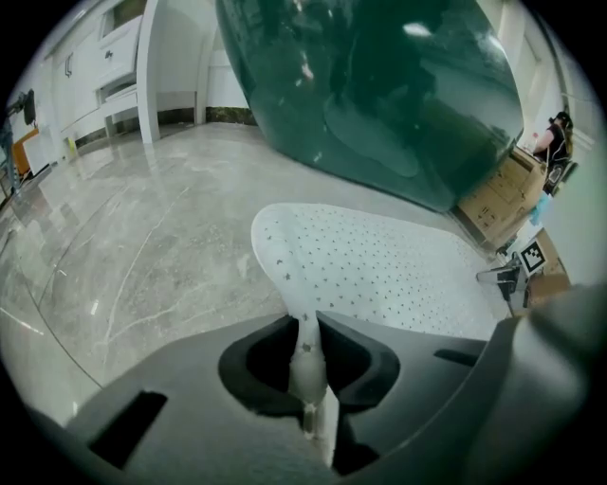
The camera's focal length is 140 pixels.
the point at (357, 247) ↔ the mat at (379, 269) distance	4.3 centimeters
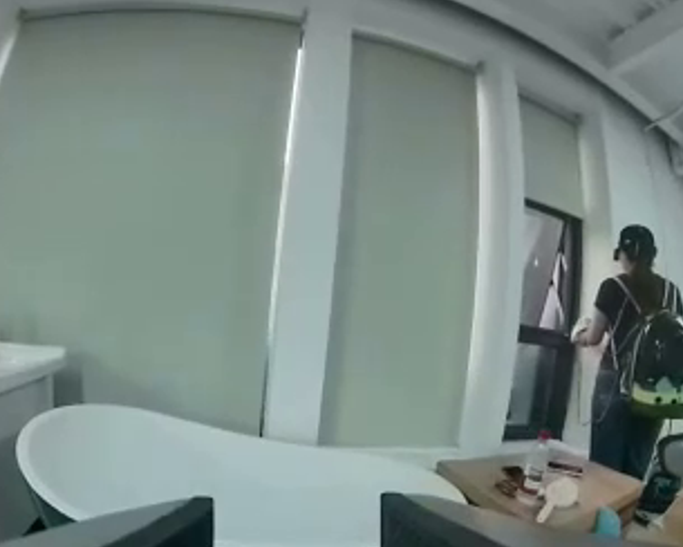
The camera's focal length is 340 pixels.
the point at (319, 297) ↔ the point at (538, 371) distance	169.1 centimeters
